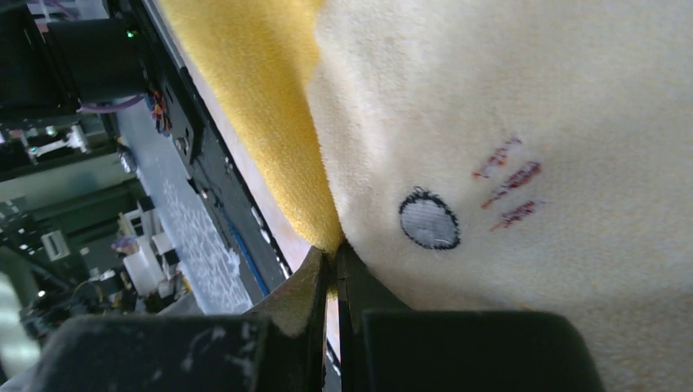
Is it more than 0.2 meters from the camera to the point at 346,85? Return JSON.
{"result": false}
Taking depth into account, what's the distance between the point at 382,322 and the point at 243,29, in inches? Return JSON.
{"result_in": 4.1}
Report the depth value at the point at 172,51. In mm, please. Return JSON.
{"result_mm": 274}
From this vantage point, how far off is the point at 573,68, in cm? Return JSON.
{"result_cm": 6.1}
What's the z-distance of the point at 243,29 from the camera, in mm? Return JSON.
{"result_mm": 108}
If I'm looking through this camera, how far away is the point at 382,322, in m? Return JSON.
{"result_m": 0.034}
